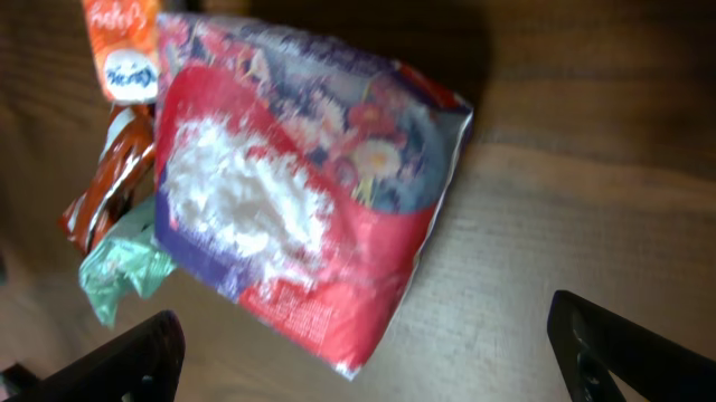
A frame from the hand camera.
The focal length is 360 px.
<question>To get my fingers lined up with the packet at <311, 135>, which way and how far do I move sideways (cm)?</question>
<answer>It comes to 1.5 centimeters left.</answer>
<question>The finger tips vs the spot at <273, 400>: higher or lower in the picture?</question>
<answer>In the picture, the finger tips appear higher than the spot at <273, 400>.</answer>
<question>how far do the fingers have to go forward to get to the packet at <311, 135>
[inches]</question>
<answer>1.9 inches.</answer>
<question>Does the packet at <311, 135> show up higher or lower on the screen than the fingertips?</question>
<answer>In the 2D image, the packet at <311, 135> appears higher than the fingertips.</answer>
